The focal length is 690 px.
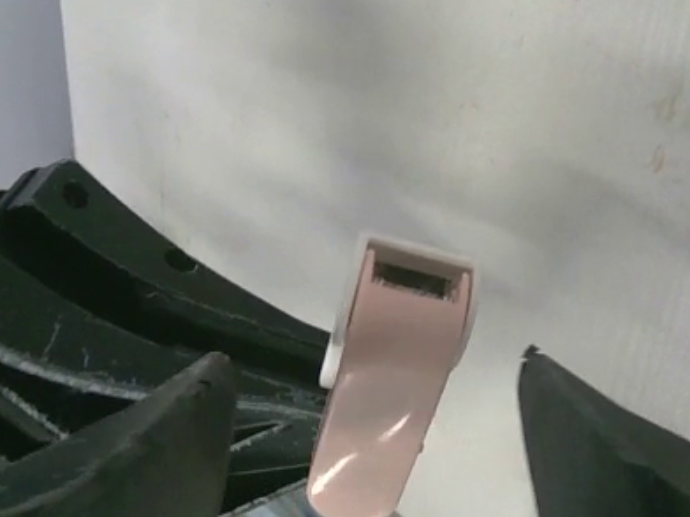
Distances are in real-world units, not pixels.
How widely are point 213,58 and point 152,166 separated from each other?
0.133 meters

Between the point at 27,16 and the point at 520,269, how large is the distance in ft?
1.959

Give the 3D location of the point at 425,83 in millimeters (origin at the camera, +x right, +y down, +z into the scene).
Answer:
(29, -62, 243)

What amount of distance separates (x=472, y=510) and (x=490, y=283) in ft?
0.313

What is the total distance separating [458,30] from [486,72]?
0.061 feet

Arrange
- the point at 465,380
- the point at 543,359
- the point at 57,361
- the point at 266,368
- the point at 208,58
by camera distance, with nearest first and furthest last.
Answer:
the point at 543,359 < the point at 57,361 < the point at 266,368 < the point at 465,380 < the point at 208,58

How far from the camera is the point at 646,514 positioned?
0.251ft

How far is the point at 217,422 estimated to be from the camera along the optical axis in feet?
0.429

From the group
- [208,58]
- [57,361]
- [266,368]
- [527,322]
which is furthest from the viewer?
[208,58]

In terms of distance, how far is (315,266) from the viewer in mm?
327

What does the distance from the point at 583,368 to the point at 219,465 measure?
12.4 cm

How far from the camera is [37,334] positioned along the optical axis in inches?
6.51

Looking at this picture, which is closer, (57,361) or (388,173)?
(57,361)

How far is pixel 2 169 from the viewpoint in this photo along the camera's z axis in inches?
27.23

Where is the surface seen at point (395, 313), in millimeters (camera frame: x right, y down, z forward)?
(10, 11, 135)

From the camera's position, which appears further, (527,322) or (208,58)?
(208,58)

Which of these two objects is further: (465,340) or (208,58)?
(208,58)

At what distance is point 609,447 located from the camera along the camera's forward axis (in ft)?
0.296

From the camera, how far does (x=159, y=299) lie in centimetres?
19.1

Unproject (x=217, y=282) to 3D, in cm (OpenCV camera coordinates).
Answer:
(-3.6, 0.7, 19.9)

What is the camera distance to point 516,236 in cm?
22.0

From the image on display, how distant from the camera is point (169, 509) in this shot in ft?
0.338

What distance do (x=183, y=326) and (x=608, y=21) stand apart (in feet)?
0.466
